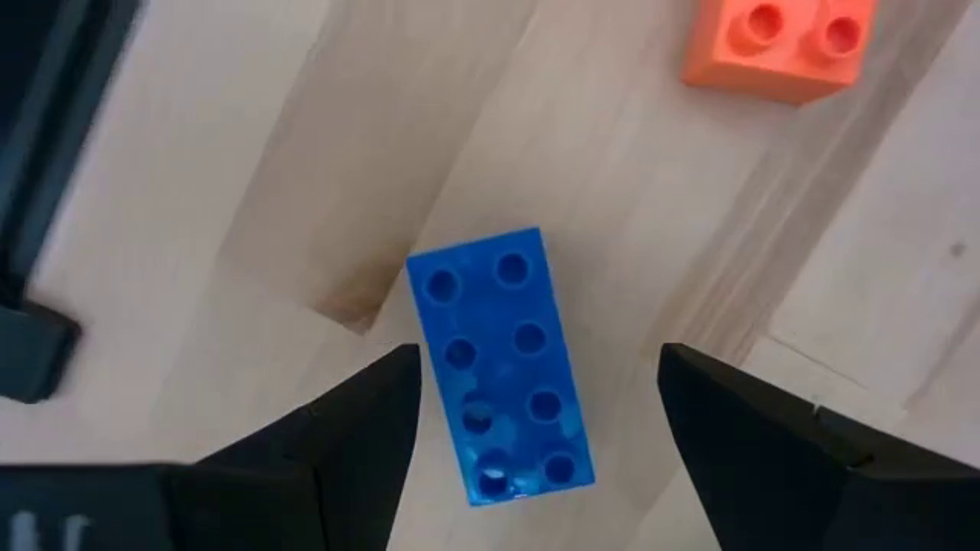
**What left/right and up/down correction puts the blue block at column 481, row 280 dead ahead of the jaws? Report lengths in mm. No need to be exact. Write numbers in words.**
Left: thirteen millimetres, up: fifteen millimetres

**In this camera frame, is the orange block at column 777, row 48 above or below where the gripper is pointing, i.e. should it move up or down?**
Up

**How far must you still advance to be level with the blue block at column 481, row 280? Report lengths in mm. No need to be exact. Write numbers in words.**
Twelve millimetres

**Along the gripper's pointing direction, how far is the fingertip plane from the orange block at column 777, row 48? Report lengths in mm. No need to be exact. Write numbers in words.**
Twenty-five millimetres

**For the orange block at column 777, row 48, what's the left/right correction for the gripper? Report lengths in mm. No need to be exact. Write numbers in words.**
Right: fifty-three millimetres

